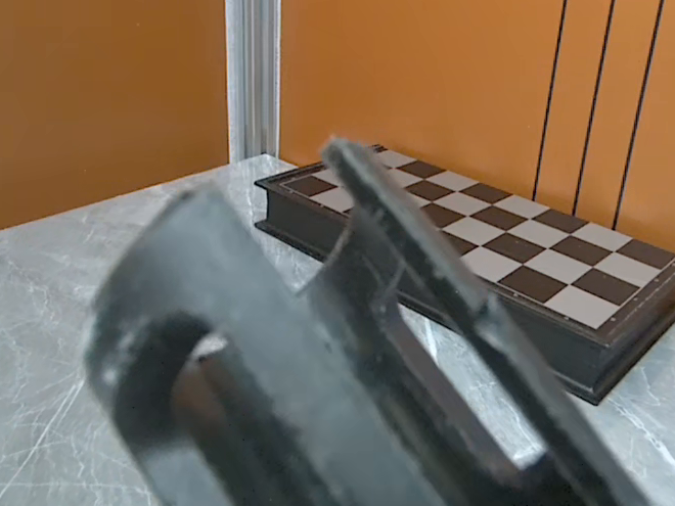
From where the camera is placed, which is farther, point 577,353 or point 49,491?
point 577,353

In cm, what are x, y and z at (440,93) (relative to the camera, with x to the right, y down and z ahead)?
(9.5, -13.6, 61.8)

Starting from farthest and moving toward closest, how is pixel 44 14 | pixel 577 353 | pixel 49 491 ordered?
pixel 44 14, pixel 577 353, pixel 49 491

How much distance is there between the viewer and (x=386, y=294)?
0.063 m

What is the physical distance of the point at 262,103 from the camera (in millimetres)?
764

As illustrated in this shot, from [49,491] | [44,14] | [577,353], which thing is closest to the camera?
[49,491]

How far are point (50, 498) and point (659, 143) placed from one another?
0.446 m

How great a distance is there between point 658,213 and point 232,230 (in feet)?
1.708

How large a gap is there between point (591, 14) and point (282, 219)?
11.10 inches

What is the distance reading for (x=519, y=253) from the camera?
48.1 centimetres

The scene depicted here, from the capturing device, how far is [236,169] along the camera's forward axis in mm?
710

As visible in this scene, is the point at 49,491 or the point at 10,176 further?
the point at 10,176

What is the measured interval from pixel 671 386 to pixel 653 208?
15.0 centimetres

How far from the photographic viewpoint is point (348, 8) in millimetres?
662

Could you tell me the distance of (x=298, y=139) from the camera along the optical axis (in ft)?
2.505

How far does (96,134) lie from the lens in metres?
0.652

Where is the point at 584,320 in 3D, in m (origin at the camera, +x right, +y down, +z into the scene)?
(0.150, 0.038, 0.408)

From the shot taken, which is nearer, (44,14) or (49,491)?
(49,491)

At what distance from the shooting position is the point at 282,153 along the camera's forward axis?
786mm

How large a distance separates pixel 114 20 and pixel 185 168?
0.160 metres

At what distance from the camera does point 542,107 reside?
553mm

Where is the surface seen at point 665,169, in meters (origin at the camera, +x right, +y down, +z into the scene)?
(0.247, -0.059, 0.499)
